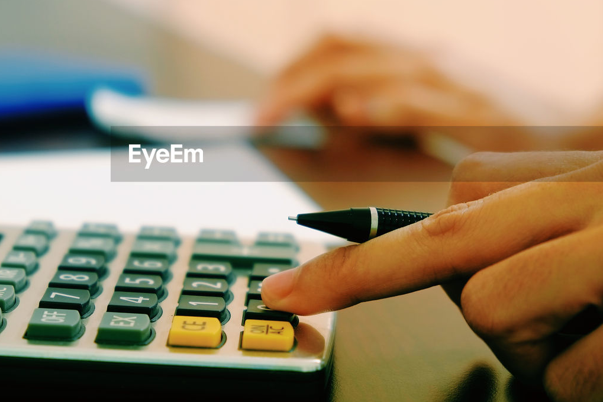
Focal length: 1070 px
Prompt: Could a parallel gripper set to 20 millimeters close around the black ballpoint pen? (yes/no)
Response: Yes

Prompt: Which is at a greater distance from the camera, the pen grip or the white paper sheet at <129, 202>?
Response: The white paper sheet

